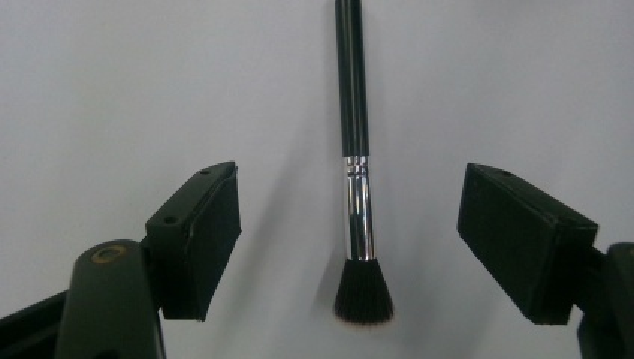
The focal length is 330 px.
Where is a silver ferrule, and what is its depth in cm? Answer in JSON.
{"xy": [358, 207], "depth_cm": 14.6}
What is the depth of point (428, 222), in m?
0.156
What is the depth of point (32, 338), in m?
0.060
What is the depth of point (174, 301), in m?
0.074
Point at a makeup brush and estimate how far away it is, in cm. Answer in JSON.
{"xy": [364, 307], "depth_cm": 14.0}
